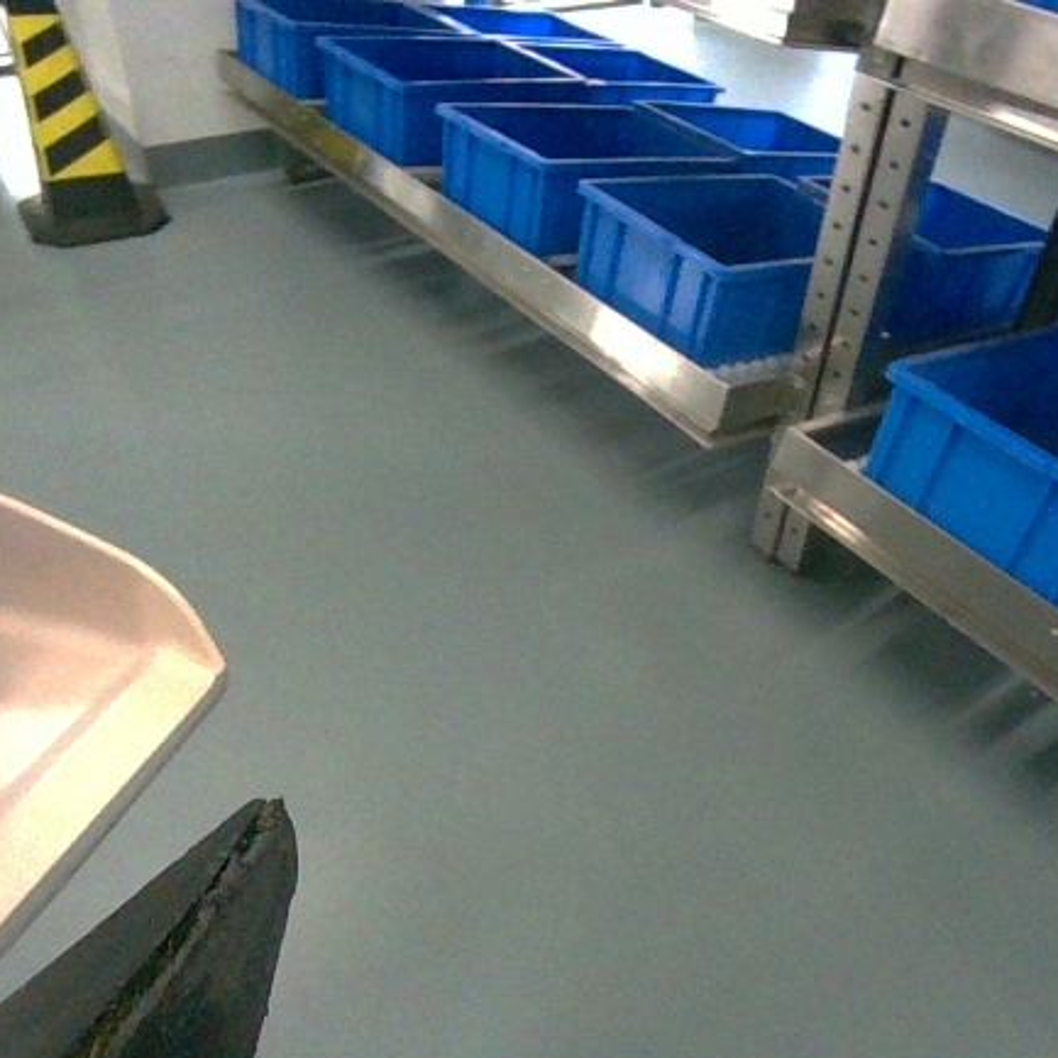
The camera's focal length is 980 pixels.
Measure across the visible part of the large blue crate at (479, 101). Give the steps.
Actual span ≈ 52.4 cm
Opposite edges: (328, 101), (585, 101)
Span in pixels = 585 - 328 = 257 px
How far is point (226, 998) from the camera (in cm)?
8.5
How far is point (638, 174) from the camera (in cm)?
164.4
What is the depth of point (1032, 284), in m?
1.684
